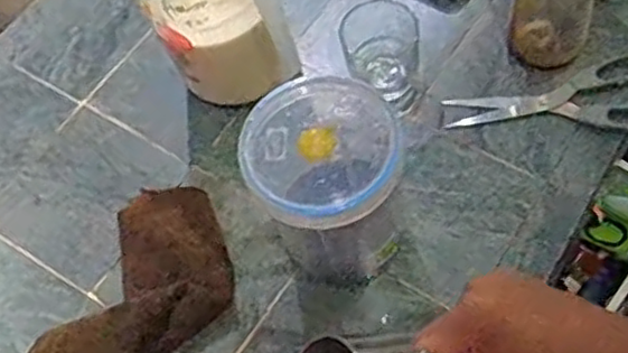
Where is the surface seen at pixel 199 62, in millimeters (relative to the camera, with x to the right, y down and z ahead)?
(-104, -105, 708)

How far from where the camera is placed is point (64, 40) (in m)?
0.846

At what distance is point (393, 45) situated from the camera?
2.440 feet

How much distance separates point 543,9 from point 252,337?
0.398 metres

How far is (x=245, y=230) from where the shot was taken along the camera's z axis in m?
0.695

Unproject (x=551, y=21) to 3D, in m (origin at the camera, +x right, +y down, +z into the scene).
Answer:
(0.225, -0.147, 0.694)

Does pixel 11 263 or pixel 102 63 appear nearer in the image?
pixel 11 263

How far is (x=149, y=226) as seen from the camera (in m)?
0.693

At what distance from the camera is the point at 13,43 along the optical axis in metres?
0.858

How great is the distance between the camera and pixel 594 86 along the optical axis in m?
0.713

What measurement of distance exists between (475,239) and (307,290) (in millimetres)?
154

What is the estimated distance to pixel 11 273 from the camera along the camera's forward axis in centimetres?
71.9

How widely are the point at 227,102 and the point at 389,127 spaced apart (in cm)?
23.8

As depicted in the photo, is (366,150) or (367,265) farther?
(367,265)

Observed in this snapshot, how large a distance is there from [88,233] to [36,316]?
85 mm

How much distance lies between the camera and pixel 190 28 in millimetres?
642

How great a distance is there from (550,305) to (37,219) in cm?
53.6

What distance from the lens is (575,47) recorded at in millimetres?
713

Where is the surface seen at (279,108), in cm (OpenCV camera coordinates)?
(-2.5, -5.0, 55.8)

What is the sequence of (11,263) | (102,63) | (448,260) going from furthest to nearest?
1. (102,63)
2. (11,263)
3. (448,260)

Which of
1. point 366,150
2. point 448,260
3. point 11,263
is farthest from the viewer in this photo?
point 11,263

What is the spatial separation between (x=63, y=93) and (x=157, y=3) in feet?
0.768

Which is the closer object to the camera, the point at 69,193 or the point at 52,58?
the point at 69,193
